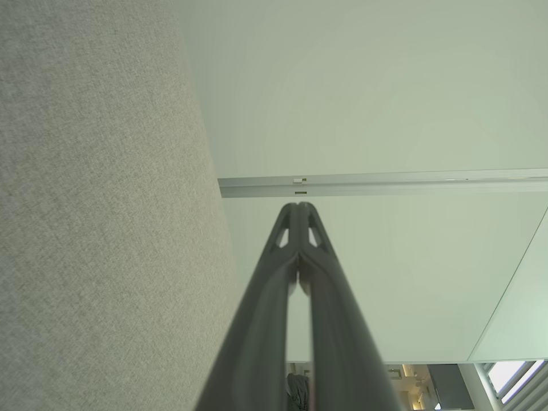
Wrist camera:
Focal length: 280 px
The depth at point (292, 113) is 677 millimetres.
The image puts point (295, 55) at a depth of 603 millimetres.
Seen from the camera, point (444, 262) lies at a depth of 909 millimetres.
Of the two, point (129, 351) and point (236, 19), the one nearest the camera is point (129, 351).
